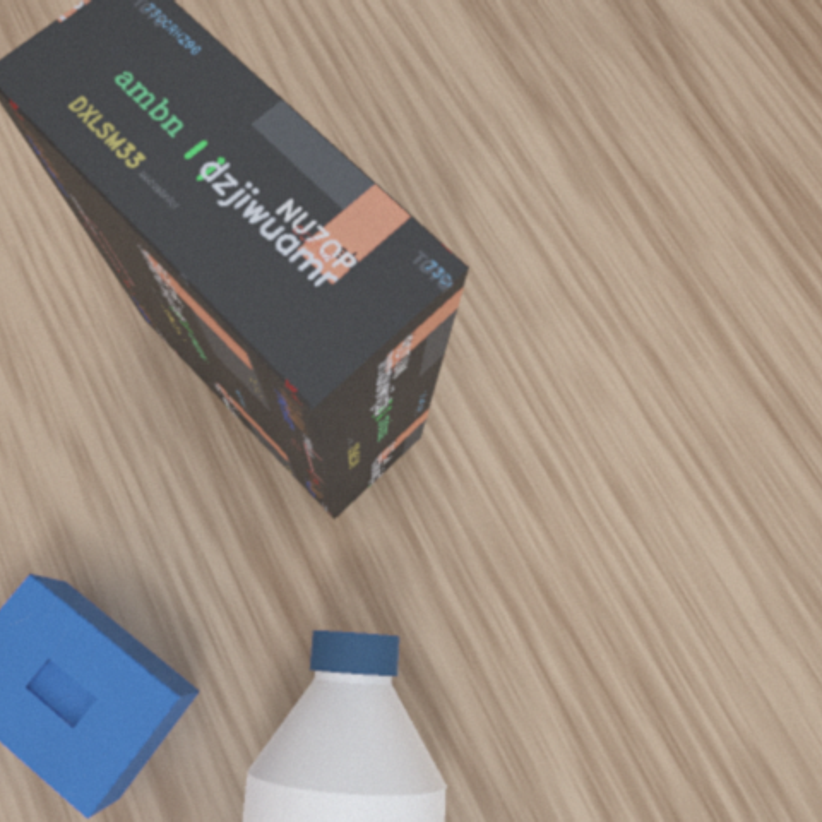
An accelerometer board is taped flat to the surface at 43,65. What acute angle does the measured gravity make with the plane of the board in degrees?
90

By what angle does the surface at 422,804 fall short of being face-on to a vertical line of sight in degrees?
47

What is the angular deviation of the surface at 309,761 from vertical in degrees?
50

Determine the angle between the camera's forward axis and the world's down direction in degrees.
17

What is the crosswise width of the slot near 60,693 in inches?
0.5

